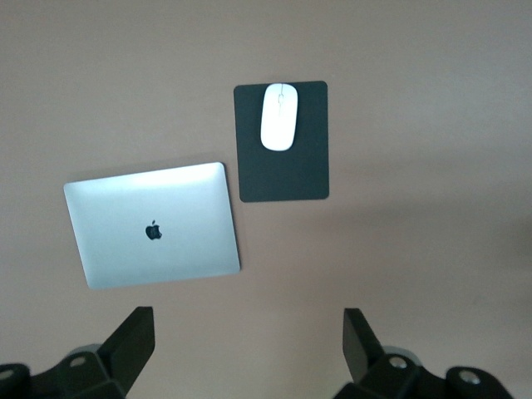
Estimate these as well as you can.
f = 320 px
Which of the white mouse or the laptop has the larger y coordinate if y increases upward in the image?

The white mouse.

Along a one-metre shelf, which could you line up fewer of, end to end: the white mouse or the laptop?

The laptop.

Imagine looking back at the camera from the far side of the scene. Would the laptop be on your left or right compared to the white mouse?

Right.

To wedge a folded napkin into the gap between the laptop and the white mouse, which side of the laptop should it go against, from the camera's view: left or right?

Right.

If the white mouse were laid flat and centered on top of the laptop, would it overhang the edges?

No.

